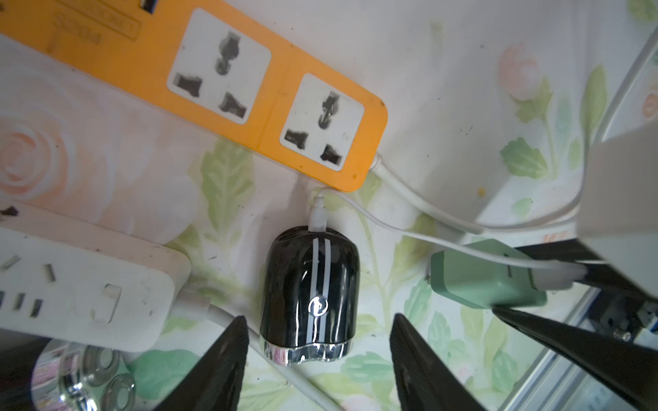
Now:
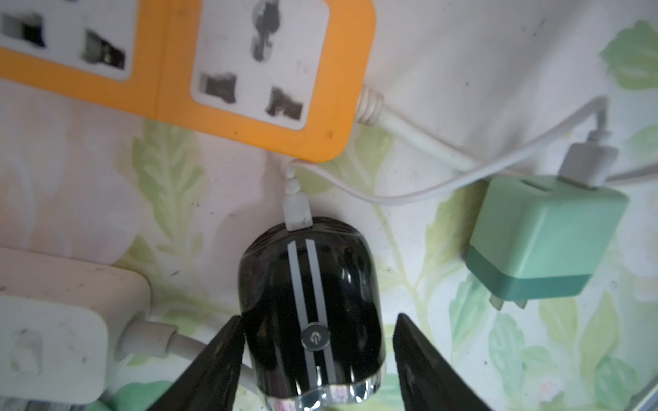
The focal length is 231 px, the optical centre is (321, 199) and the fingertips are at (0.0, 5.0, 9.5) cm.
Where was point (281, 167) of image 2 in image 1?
[306, 188]
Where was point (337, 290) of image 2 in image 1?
[338, 276]
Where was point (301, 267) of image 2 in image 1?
[319, 256]
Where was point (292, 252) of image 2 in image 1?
[315, 245]
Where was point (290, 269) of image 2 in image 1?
[312, 256]
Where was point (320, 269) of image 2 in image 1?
[331, 260]
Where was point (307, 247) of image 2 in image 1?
[325, 244]
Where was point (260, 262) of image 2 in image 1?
[287, 250]
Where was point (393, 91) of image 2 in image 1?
[386, 153]
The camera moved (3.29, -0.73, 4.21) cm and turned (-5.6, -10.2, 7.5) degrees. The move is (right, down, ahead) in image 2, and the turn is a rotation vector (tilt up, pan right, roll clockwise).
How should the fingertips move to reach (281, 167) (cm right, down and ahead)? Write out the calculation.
Match in image 1: (306, 188)
Lens distortion: small
Without the rotation = (306, 188) rotated by (5.6, 10.2, -7.5) degrees = (344, 164)
Parallax in x = 344 - 281 = 63 px
Pixels from centre = 344 - 321 = 23 px
Depth = (focal length · move right - pixels from centre · move ahead) / parallax = (231 · 3.29 - 23 · 4.21) / 63 = (759.99 - 96.83) / 63 = 663.16 / 63 = 10.5 cm
Right of the camera ≈ -1.9 cm
Down from the camera ≈ -1.3 cm
From the fingertips = (right, down, depth) - fingertips = (-1.9, -1.3, 10.5) - (0.0, 5.0, 9.5) = (-1.9, -6.3, 1.0) cm
Between the fingers? no
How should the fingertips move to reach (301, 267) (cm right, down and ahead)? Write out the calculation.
Match in image 1: (319, 256)
Lens distortion: small
Without the rotation = (319, 256) rotated by (5.6, 10.2, -7.5) degrees = (366, 230)
Parallax in x = 366 - 301 = 65 px
Pixels from centre = 366 - 321 = 45 px
Depth = (focal length · move right - pixels from centre · move ahead) / parallax = (231 · 3.29 - 45 · 4.21) / 65 = (759.99 - 189.45) / 65 = 570.54 / 65 = 8.8 cm
Right of the camera ≈ -0.8 cm
Down from the camera ≈ 2.4 cm
From the fingertips = (right, down, depth) - fingertips = (-0.8, 2.4, 8.8) - (0.0, 5.0, 9.5) = (-0.8, -2.6, -0.7) cm
Between the fingers? no
